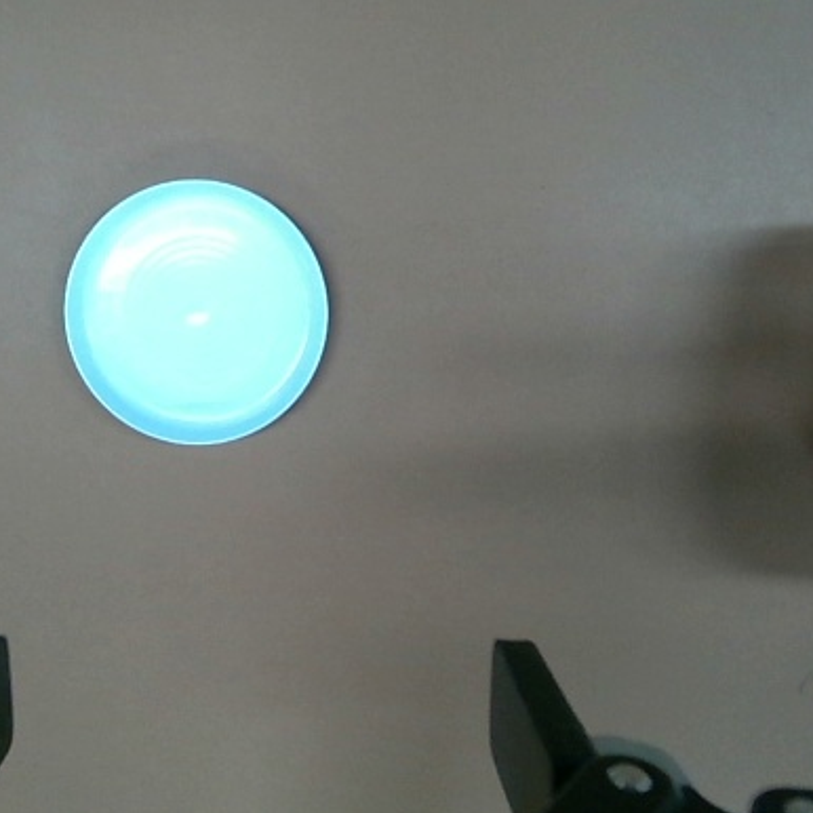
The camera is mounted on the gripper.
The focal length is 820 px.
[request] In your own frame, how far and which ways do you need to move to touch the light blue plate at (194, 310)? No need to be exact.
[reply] Estimate: 67 mm left, 73 mm up and 427 mm forward.
